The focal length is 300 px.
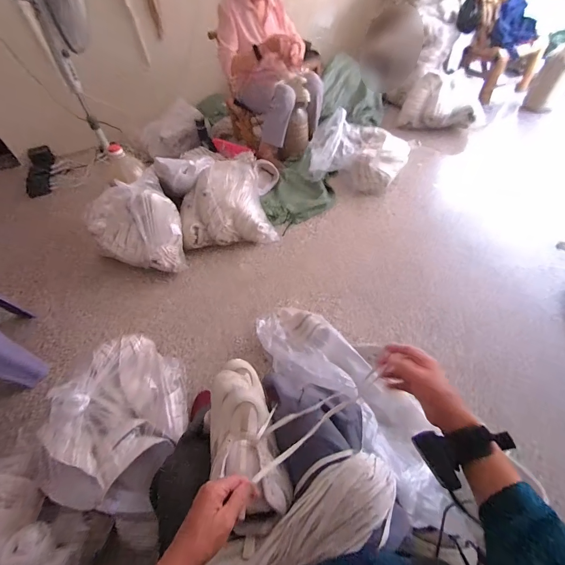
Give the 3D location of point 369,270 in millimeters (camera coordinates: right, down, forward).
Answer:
(377, -52, 1298)

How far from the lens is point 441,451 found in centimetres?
41.3

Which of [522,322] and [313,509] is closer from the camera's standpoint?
[313,509]

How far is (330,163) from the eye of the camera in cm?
159.3

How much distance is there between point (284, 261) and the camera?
1406 millimetres

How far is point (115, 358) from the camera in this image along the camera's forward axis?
0.854 m

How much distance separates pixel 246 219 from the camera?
1382 millimetres

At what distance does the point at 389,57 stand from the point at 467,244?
1633mm

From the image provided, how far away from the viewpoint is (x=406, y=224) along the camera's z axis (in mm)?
1466

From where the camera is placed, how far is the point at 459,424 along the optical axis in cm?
40.5

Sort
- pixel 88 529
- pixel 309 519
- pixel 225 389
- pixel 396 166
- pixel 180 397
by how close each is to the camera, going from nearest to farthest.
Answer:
1. pixel 309 519
2. pixel 225 389
3. pixel 88 529
4. pixel 180 397
5. pixel 396 166

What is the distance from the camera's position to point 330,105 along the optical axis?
2.051 meters

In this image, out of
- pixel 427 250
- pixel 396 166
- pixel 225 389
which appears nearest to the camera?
pixel 225 389

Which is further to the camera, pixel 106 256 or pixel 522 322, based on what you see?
pixel 106 256

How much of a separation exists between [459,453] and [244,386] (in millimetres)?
355

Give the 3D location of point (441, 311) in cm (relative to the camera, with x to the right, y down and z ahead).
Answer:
(62.4, 11.5, 117.5)

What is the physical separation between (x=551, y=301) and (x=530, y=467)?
25.26 inches

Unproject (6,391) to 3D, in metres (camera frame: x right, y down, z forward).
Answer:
(-0.991, 0.392, 1.074)

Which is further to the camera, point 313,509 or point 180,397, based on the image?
point 180,397

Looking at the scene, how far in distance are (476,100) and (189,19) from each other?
6.087 feet

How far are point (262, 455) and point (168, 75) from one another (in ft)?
8.103

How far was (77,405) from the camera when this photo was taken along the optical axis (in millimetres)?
738

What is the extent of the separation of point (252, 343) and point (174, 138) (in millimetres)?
1456
